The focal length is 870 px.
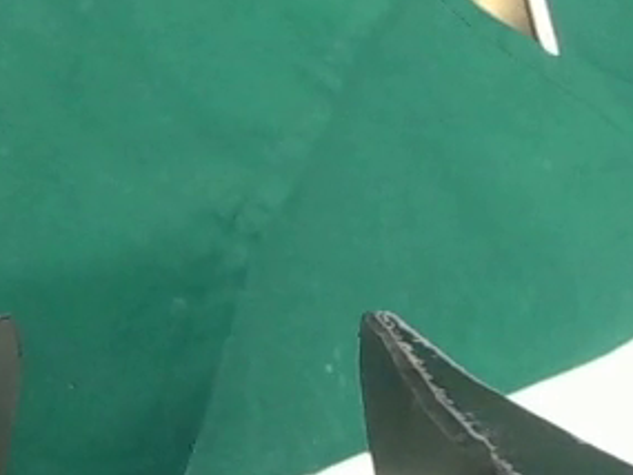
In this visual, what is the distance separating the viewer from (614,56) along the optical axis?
0.368 meters

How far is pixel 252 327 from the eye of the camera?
8.62 inches

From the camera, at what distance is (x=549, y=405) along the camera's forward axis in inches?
12.86

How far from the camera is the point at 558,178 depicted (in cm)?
27.7

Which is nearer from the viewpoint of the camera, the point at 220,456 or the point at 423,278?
the point at 220,456

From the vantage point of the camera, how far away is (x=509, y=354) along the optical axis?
0.263 meters

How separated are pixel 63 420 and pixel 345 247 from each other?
8.7cm

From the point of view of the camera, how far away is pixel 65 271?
7.54 inches

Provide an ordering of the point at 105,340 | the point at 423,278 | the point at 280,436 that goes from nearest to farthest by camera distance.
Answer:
the point at 105,340 → the point at 280,436 → the point at 423,278

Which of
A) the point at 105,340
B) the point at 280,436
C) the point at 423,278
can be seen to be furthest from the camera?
the point at 423,278

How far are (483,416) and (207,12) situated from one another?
147 mm

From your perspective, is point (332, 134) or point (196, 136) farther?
point (332, 134)

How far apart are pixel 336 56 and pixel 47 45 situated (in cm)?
7.8

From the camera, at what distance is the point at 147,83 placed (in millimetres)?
207

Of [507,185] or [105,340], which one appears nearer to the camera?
[105,340]

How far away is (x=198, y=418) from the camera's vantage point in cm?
21.0

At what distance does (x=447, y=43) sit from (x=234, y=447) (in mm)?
133

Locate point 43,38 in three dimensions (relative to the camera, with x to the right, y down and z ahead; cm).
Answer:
(-6.4, -4.7, 19.6)

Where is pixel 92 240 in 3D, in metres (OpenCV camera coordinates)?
(-0.052, 0.001, 0.195)

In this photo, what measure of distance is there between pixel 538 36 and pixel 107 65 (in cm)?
14.7

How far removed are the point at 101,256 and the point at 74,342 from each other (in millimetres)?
20

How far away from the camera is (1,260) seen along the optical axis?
185 millimetres

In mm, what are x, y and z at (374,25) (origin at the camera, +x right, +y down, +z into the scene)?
(16, -59, 241)
